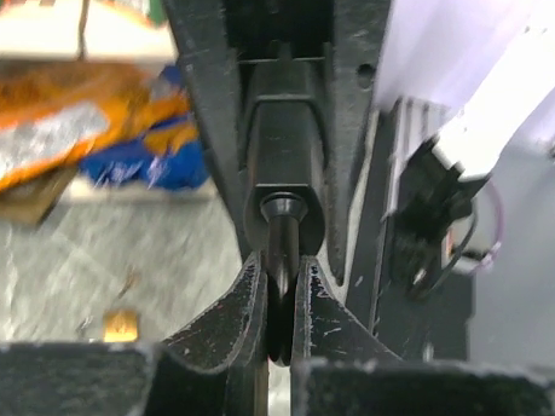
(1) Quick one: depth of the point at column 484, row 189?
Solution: roughly 716 mm
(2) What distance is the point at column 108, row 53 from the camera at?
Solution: roughly 436 mm
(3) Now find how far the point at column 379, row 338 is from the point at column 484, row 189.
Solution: roughly 329 mm
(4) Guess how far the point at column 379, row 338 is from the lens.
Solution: roughly 531 mm
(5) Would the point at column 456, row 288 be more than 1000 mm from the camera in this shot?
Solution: no
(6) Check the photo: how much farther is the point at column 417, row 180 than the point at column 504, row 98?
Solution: roughly 109 mm
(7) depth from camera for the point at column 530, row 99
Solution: roughly 442 mm
